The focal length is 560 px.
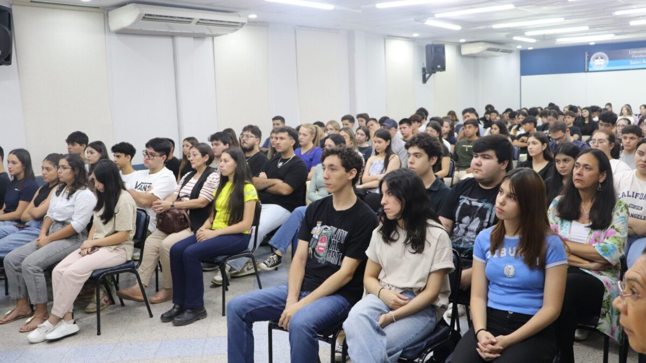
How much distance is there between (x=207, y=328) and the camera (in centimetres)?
383

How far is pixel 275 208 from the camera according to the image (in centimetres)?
493

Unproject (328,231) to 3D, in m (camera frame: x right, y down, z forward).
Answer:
(0.03, 0.25, 2.85)

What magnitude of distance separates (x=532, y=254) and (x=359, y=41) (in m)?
9.35

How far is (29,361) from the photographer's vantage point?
11.3ft

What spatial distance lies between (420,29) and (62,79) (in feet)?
22.8

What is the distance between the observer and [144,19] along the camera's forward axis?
694 centimetres

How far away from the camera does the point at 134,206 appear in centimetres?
407

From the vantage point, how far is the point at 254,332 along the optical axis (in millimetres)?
3705

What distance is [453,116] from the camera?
1200 cm

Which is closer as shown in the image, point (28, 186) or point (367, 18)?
point (28, 186)

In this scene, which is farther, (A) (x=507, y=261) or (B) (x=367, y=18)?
(B) (x=367, y=18)

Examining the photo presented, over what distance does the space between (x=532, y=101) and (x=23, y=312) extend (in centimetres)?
1653

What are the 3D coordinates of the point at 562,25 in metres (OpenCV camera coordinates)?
(4.94, -3.23, 11.55)

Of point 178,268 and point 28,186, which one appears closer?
point 178,268

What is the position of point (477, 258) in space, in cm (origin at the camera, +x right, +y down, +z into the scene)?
(66, 33, 240)

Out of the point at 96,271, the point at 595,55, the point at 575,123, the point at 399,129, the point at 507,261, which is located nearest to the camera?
the point at 507,261

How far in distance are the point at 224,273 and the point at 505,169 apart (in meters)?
2.07

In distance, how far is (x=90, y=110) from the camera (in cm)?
716

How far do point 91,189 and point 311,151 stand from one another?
256 cm

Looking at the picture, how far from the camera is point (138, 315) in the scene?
13.6 ft

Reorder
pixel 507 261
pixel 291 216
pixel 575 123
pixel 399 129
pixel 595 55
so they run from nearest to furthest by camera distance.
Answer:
pixel 507 261, pixel 291 216, pixel 399 129, pixel 575 123, pixel 595 55

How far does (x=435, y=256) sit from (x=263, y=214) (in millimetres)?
2566
